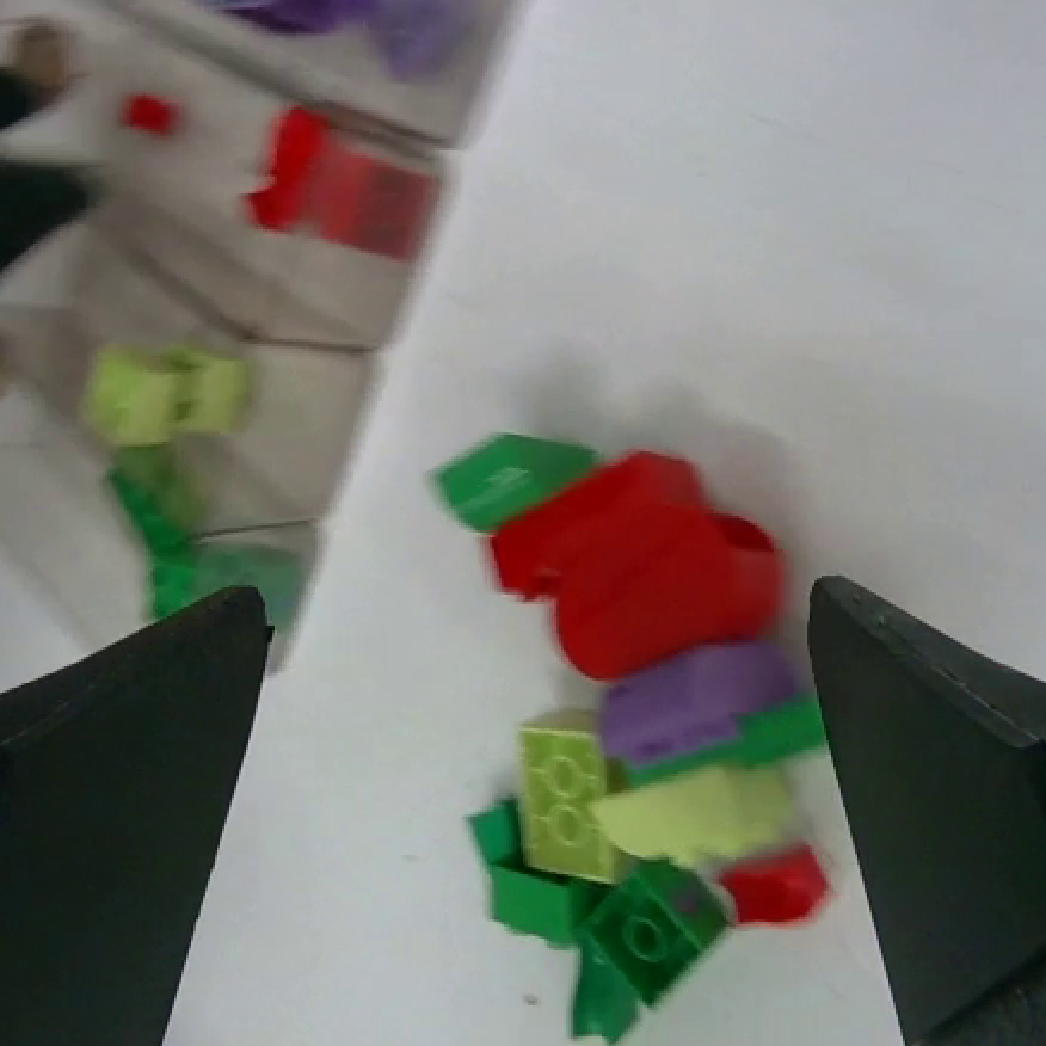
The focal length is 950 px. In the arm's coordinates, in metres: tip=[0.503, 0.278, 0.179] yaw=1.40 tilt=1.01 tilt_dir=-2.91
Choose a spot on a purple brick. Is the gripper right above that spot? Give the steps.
Purple brick: pixel (684, 705)
Spot straight below the gripper: (819, 551)
Error right in the picture ≈ -0.016 m
Error up in the picture ≈ -0.035 m
Picture right, in the arm's axes = (cos(yaw), sin(yaw)) = (cos(1.40), sin(1.40)) = (0.170, 0.985)
Picture up, in the arm's axes = (-sin(yaw), cos(yaw)) = (-0.985, 0.170)
Move = error right × picture right + error up × picture up = -0.016 × (0.170, 0.985) + (-0.035) × (-0.985, 0.170) = (0.032, -0.022) m
New position = tip + move = (0.503, 0.278) + (0.032, -0.022) = (0.535, 0.256) m
Length of the move = √(0.032² + (-0.022)²) = 0.039 m
Lined up (within 0.02 m)? 0.039 ≥ 0.02, so no
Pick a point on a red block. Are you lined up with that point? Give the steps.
Red block: pixel (779, 889)
Spot straight below the gripper: (819, 551)
Error right in the picture ≈ -0.011 m
Error up in the picture ≈ -0.098 m
Picture right, in the arm's axes = (cos(yaw), sin(yaw)) = (cos(1.40), sin(1.40)) = (0.170, 0.985)
Picture up, in the arm's axes = (-sin(yaw), cos(yaw)) = (-0.985, 0.170)
Move = error right × picture right + error up × picture up = -0.011 × (0.170, 0.985) + (-0.098) × (-0.985, 0.170) = (0.095, -0.027) m
New position = tip + move = (0.503, 0.278) + (0.095, -0.027) = (0.598, 0.251) m
Length of the move = √(0.095² + (-0.027)²) = 0.099 m
Lined up (within 0.02 m)? 0.099 ≥ 0.02, so no
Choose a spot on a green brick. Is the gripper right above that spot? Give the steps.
Green brick: pixel (502, 478)
Spot straight below the gripper: (819, 551)
Error right in the picture ≈ -0.082 m
Error up in the picture ≈ 0.021 m
Picture right, in the arm's axes = (cos(yaw), sin(yaw)) = (cos(1.40), sin(1.40)) = (0.170, 0.985)
Picture up, in the arm's axes = (-sin(yaw), cos(yaw)) = (-0.985, 0.170)
Move = error right × picture right + error up × picture up = -0.082 × (0.170, 0.985) + 0.021 × (-0.985, 0.170) = (-0.035, -0.077) m
New position = tip + move = (0.503, 0.278) + (-0.035, -0.077) = (0.468, 0.201) m
Length of the move = √((-0.035)² + (-0.077)²) = 0.085 m
Lined up (within 0.02 m)? 0.085 ≥ 0.02, so no
